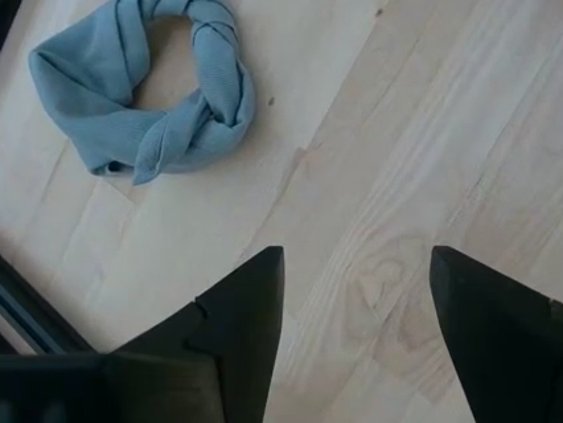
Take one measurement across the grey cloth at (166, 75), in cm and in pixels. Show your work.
Actual size: about 12.7 cm
Opposite edges: (73, 142), (235, 27)
Size in the image = sqrt((235 - 73)^2 + (142 - 27)^2) = 199 px
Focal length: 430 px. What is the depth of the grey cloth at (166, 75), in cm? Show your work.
Depth = focal length * actual size / size in the image = 430 * 12.7 / 199 = 27.4 cm
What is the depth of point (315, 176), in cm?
26.2
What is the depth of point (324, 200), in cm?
25.9
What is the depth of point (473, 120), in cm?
23.0
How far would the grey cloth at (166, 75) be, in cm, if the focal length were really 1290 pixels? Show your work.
Depth = focal length * actual size / size in the image = 1290 * 12.7 / 199 = 82.3 cm
